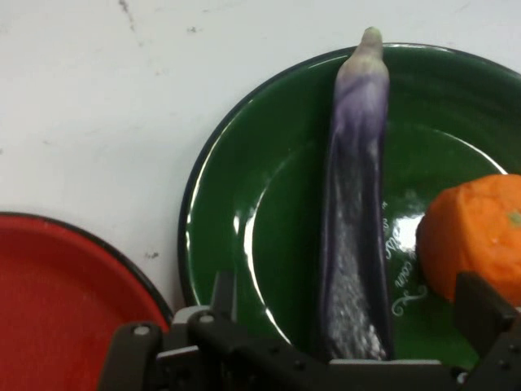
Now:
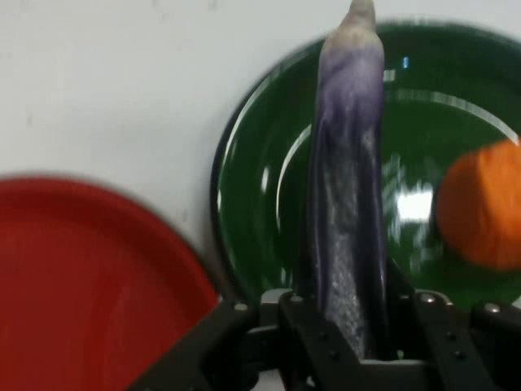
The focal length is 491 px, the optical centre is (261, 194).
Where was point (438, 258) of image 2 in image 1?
[420, 297]
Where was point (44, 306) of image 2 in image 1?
[6, 350]
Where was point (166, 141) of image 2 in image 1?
[139, 173]
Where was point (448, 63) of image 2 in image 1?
[429, 92]
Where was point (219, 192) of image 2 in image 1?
[187, 230]
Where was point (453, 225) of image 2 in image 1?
[434, 263]
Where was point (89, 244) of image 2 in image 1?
[53, 284]
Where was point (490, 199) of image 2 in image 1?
[470, 238]
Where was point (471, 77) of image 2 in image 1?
[454, 106]
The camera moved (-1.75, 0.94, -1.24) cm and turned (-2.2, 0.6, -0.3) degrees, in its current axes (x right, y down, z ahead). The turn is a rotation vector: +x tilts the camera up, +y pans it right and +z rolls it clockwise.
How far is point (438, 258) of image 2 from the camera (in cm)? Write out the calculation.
In image 1: (420, 297)
Lens distortion: small
With the camera's turn undone = (420, 297) rotated by (2.2, -0.6, 0.3) degrees = (413, 278)
Parallax in x = 413 - 438 = -25 px
Pixels from centre = 413 - 261 = 152 px
Depth = (focal length · move right - pixels from centre · move ahead) / parallax = (491 · (-1.75) - 152 · (-1.24)) / (-25) = (-859.25 - (-188.48)) / (-25) = -670.77 / (-25) = 26.8 cm
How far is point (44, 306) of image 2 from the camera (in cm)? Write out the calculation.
In image 1: (6, 350)
Lens distortion: small
With the camera's turn undone = (6, 350) rotated by (2.2, -0.6, 0.3) degrees = (2, 329)
Parallax in x = 2 - 44 = -42 px
Pixels from centre = 2 - 261 = -259 px
Depth = (focal length · move right - pixels from centre · move ahead) / parallax = (491 · (-1.75) - (-259) · (-1.24)) / (-42) = (-859.25 - 321.16) / (-42) = -1180.41 / (-42) = 28.1 cm
